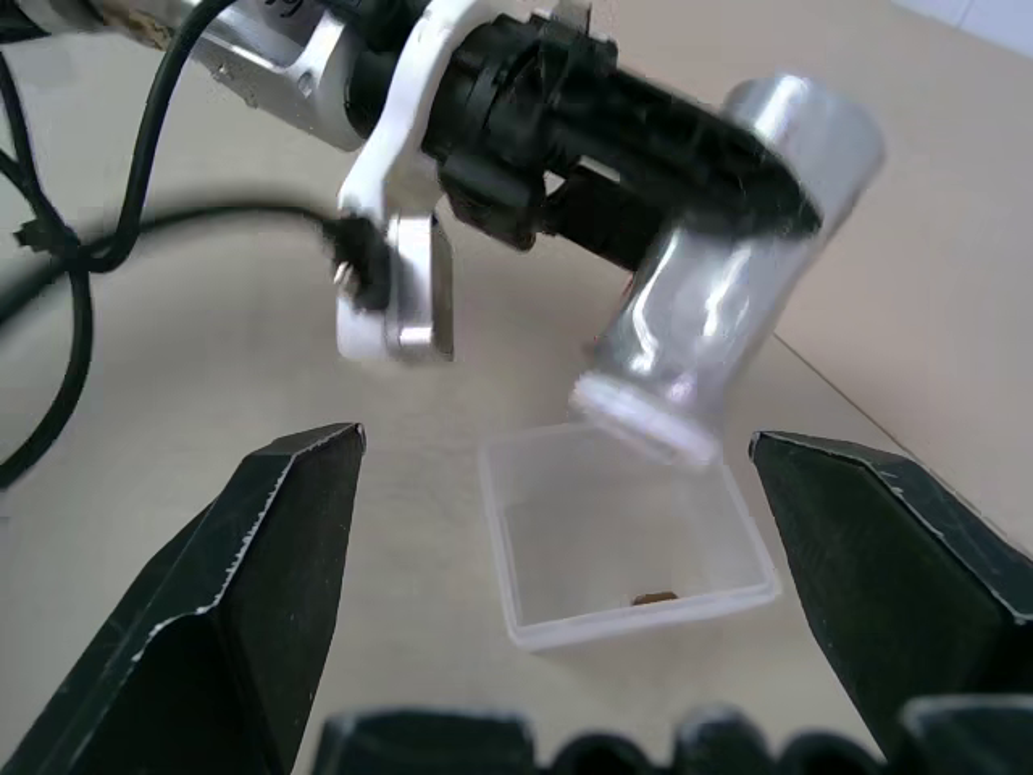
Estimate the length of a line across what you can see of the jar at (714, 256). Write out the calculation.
Physical size ≈ 3.7 cm
Edges: (669, 232), (788, 296)
Size in pixels = √((788 − 669)² + (296 − 232)²) = 135 px
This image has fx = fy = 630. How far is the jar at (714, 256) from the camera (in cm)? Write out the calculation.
Distance = focal length × physical size / size in pixels = 630 × 3.7 / 135 = 17.3 cm
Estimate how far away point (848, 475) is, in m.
0.077
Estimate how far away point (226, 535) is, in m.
0.064
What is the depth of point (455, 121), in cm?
17.3
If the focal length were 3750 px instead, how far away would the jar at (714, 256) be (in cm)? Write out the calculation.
Distance = focal length × physical size / size in pixels = 3750 × 3.7 / 135 = 102.8 cm
